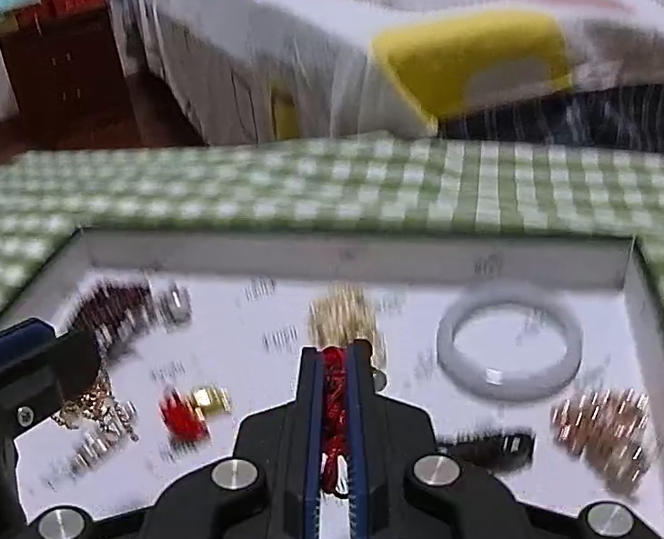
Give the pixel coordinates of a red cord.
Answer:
(336,409)

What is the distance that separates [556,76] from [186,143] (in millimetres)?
1446

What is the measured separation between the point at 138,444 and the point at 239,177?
241 mm

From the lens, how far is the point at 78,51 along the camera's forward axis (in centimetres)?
182.8

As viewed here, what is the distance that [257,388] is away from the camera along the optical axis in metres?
0.254

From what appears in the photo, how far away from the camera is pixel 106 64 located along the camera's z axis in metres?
1.905

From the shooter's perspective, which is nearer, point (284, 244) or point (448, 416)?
point (448, 416)

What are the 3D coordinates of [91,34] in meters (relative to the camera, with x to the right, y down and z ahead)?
(-0.905, -0.864, 1.816)

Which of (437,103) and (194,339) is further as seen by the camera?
(437,103)

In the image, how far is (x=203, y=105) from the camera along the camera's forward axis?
1.182 meters

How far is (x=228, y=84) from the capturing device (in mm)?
894

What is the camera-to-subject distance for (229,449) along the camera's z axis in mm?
228

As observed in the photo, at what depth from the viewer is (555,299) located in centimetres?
26.2

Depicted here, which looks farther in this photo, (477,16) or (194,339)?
(477,16)

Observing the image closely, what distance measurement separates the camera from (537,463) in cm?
20.3

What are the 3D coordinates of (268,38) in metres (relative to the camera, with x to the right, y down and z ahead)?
(-0.080, -0.288, 0.653)

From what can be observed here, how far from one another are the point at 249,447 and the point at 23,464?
201mm

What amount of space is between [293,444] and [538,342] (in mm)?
196
